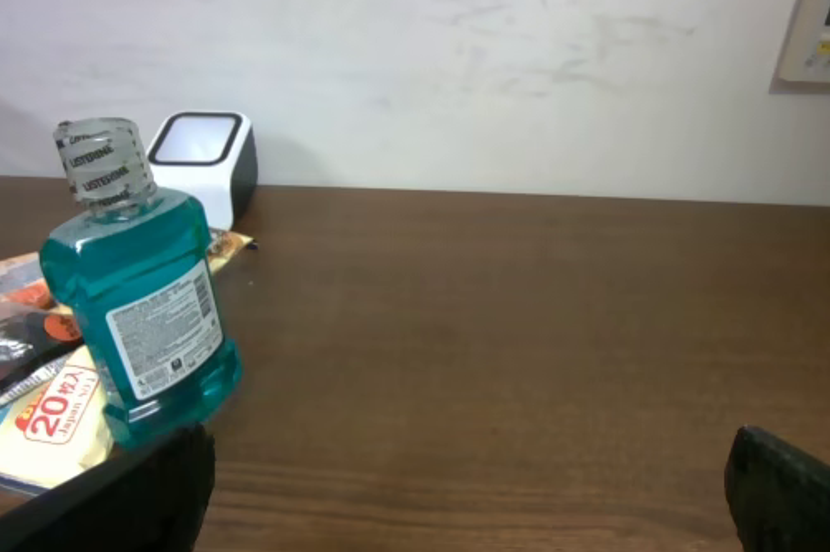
<question>How far do the fingertips need to slide left or right to match up with the teal mouthwash bottle at 139,326? (in cm) Round it.</question>
<answer>left 16</answer>
<question>What is the forward (approach-axis) distance from the jaw tips to the teal mouthwash bottle at 139,326? (in cm) Round it. Number only.</question>
<answer>15</answer>
